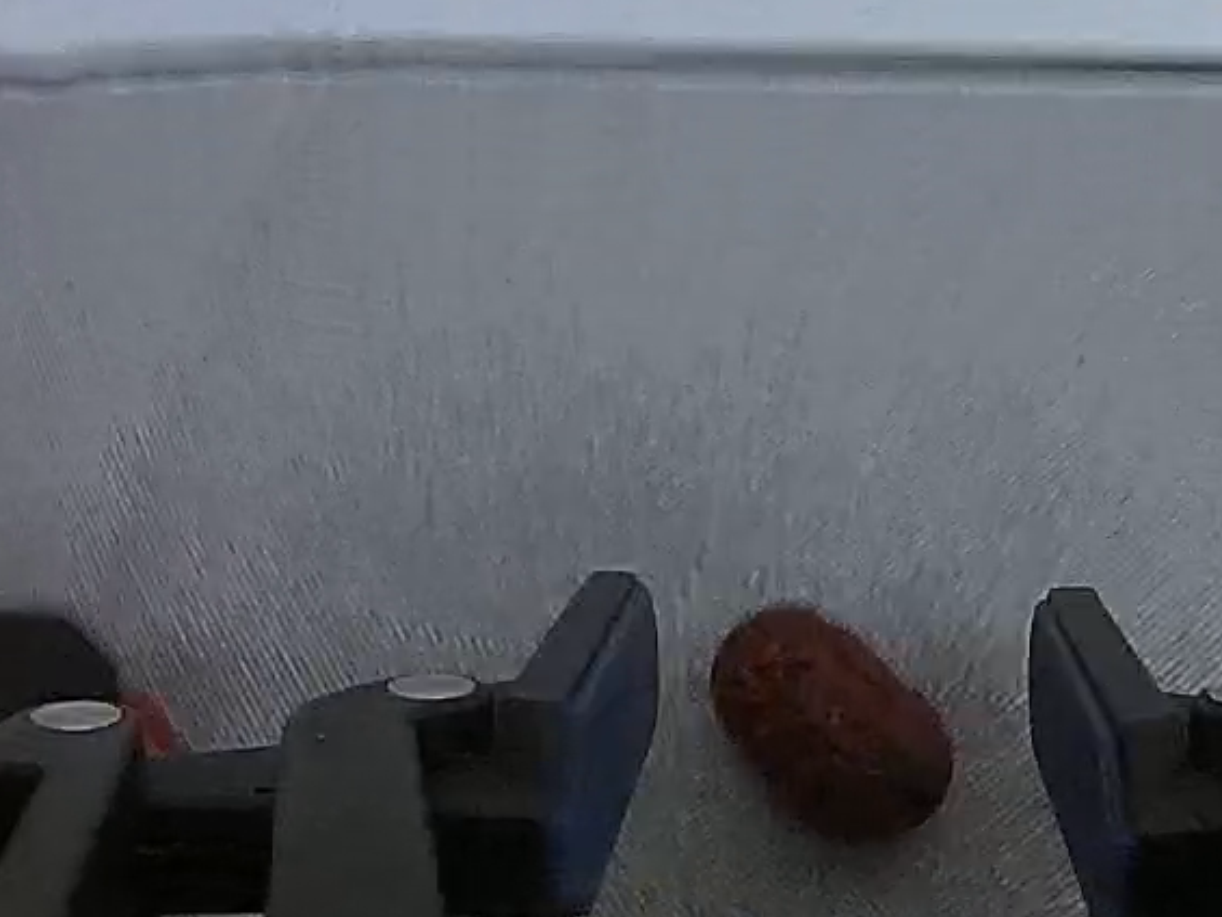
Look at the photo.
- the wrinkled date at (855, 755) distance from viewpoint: 17.9 centimeters
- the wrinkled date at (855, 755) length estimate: 3.2 centimeters
